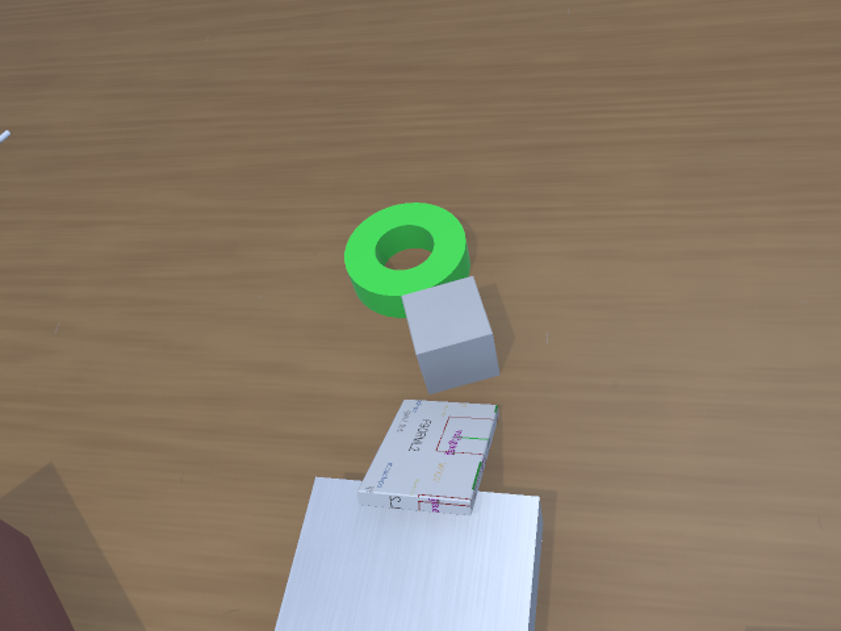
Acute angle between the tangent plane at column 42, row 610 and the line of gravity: 0 degrees
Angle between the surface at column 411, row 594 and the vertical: 90 degrees
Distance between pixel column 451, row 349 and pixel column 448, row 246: 3.0 inches
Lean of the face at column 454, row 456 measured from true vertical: 60 degrees
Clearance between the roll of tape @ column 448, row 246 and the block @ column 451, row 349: 0.5 inches
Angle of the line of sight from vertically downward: 38 degrees
